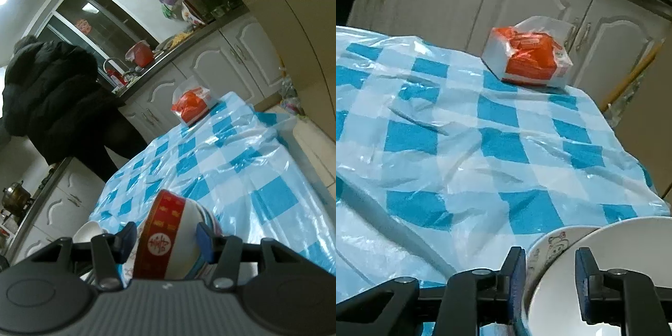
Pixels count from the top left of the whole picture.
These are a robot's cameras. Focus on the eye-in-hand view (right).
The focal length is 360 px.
Input: Can you see whether the cartoon-patterned bowl @ column 556, row 245 or the orange tissue pack @ column 528, row 56 is farther from the camera?
Output: The orange tissue pack
Input: Give me the width of the orange tissue pack @ column 528, row 56, please.
Output: 12.7cm
Input: What's the straight distance from the cartoon-patterned bowl @ column 556, row 245 over to the blue-checked tablecloth @ column 442, row 135?
Output: 19.1cm
